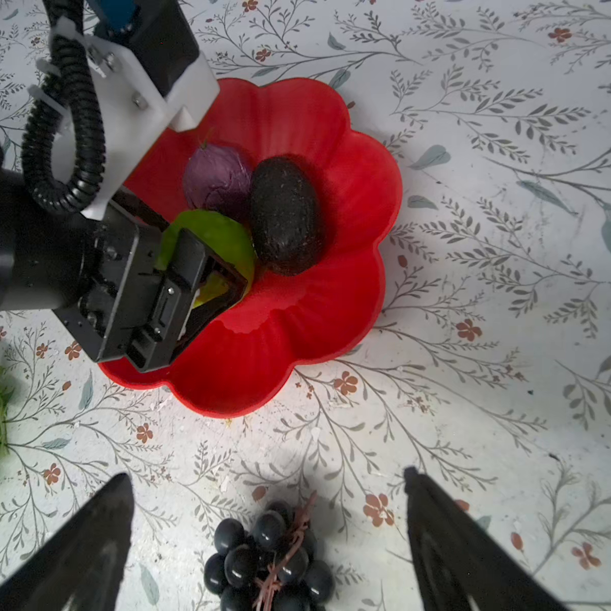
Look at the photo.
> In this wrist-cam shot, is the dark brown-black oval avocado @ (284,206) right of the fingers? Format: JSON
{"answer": true}
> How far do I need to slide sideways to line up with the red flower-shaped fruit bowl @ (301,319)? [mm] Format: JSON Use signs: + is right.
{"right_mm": 24}
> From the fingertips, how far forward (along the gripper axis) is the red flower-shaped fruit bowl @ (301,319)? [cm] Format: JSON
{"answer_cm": 16.1}
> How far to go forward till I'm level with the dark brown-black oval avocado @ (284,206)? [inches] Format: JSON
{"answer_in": 6.9}
